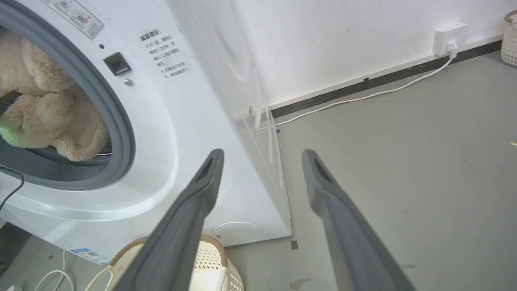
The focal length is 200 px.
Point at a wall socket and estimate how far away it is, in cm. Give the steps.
Location: (449, 32)
Edge pixels: (433, 42), (467, 35)
Span in pixels = √((467 - 433)² + (42 - 35)²) = 35 px
Physical span ≈ 11.0 cm
Depth = focal length × physical span / span in pixels = 200 × 11.0 / 35 = 62.9 cm
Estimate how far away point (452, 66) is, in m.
0.717
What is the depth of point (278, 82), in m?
0.777
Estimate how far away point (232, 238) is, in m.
0.459
